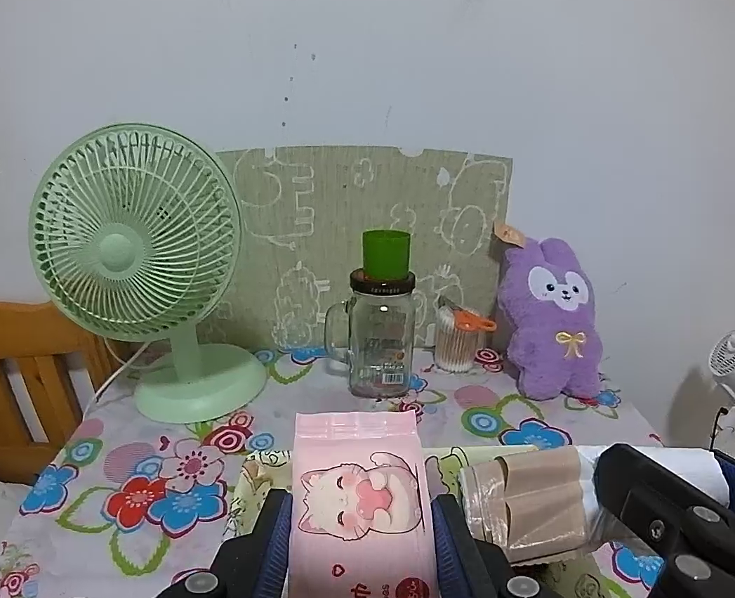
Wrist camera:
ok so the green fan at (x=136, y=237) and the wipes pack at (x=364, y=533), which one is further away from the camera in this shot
I think the green fan.
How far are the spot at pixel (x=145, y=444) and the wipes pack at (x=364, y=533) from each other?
Straight line: 15.5 inches.
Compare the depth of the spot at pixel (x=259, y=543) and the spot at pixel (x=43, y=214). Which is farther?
It's the spot at pixel (x=43, y=214).
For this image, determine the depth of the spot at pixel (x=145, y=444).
The spot at pixel (x=145, y=444) sits about 15.8 inches away.
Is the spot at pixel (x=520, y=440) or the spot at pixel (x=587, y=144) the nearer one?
Should be the spot at pixel (x=520, y=440).
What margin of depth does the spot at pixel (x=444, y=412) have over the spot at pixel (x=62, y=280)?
My estimate is 5.0 inches.
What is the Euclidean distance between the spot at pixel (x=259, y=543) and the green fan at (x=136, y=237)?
Just about 12.6 inches.
